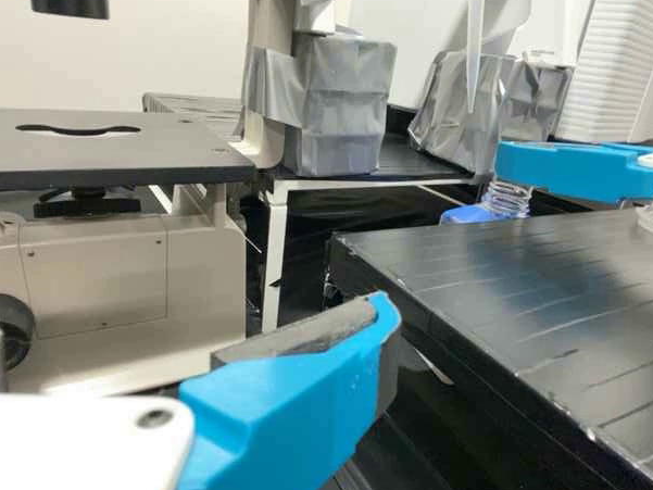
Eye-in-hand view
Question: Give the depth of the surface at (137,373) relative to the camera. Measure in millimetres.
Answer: 370 mm

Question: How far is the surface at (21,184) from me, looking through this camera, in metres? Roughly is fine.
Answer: 0.26 m

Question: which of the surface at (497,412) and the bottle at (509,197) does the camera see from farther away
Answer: the bottle at (509,197)

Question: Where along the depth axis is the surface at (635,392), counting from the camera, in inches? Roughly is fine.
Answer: 7 in

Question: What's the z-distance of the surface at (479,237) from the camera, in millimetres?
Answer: 323 mm

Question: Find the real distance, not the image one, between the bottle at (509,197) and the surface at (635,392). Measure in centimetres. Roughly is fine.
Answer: 24 cm

